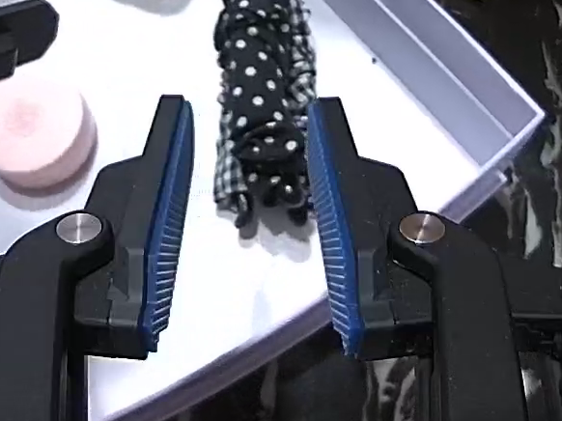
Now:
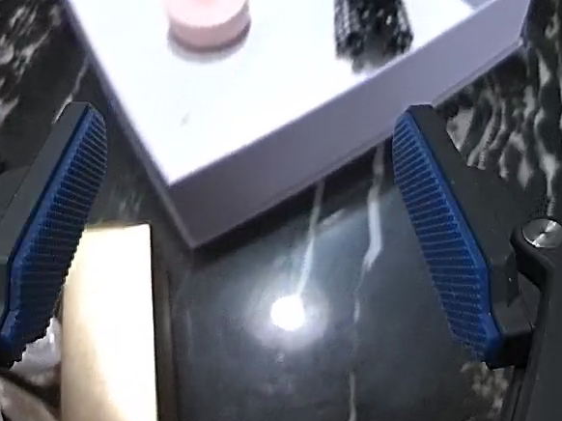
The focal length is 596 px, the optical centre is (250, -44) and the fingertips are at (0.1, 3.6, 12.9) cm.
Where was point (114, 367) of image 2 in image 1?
out of view
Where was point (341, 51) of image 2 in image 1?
[223, 207]
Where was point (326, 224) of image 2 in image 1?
out of view
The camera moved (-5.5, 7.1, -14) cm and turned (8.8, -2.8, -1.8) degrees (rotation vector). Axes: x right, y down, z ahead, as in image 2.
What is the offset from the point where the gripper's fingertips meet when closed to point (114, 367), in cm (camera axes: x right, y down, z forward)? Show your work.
In image 1: out of view, so can't triangulate
Depth by eye ≈ 17.4 cm
Right of the camera ≈ -4.9 cm
Down from the camera ≈ 14.9 cm
Offset = (right, down, depth) − fingertips = (-4.9, 14.9, 17.4) − (0.1, 3.6, 12.9) = (-5.0, 11.3, 4.5) cm
Between the fingers? no
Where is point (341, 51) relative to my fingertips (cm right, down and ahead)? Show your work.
In image 1: (223, 207)
Lens distortion: noticeable, but triangulation still works here
Without the rotation = (223, 207) rotated by (-8.8, 2.8, 1.8) degrees = (241, 322)
Shift in y = 322 − 51 = 271 px
Pixels from centre = 322 − (-44) = 366 px
Depth = (focal length × move down − pixels from centre × move ahead) / shift = (596 × 7.1 − 366 × (-14)) / 271 = (4231.6 − (-5124)) / 271 = 9355.6 / 271 = 34.5 cm
Right of the camera ≈ 5.4 cm
Down from the camera ≈ 5.6 cm
Offset = (right, down, depth) − fingertips = (5.4, 5.6, 34.5) − (0.1, 3.6, 12.9) = (5.3, 2.0, 21.6) cm
Between the fingers? no
